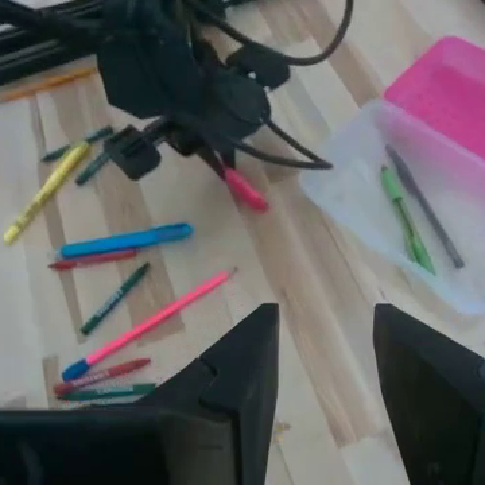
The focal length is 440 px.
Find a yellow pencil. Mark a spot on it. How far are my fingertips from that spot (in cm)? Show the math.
Where the fingertips would meet: pixel (326, 320), depth ≈ 10.9 cm
Yellow pencil: pixel (73, 156), depth ≈ 49.0 cm
Forward = object depth - fingertip depth = 49.0 - 10.9 = 38.1 cm
Right of the fingertips ≈ -24.8 cm
Down from the fingertips ≈ -11.9 cm
Distance = sqrt(forward^2 + right^2 + down^2) = sqrt(38.1^2 + (-24.8)^2 + (-11.9)^2) = 47.0 cm
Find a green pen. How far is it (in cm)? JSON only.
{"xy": [142, 270], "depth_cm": 43.1}
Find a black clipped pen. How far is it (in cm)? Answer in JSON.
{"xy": [408, 182], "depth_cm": 45.2}
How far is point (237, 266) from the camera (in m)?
0.431
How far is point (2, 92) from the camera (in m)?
0.554
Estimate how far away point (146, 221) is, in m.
0.458
